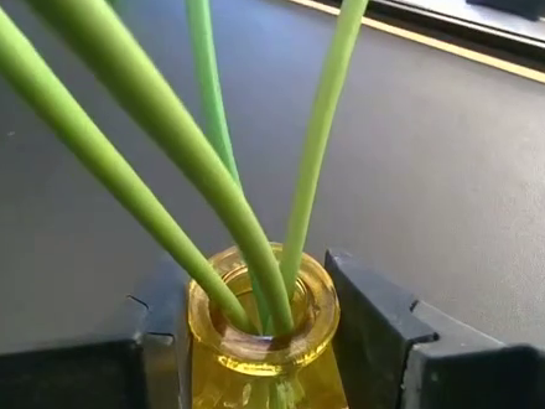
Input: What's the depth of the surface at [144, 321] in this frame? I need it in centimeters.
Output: Roughly 6.6 centimeters.
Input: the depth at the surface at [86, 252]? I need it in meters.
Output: Around 0.225 meters.
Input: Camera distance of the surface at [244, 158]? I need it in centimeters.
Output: That's 28.2 centimeters.
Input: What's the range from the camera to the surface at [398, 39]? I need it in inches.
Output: About 15.9 inches.
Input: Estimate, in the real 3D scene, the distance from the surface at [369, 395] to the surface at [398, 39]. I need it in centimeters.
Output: Approximately 40.1 centimeters.
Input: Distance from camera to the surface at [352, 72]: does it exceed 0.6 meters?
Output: No
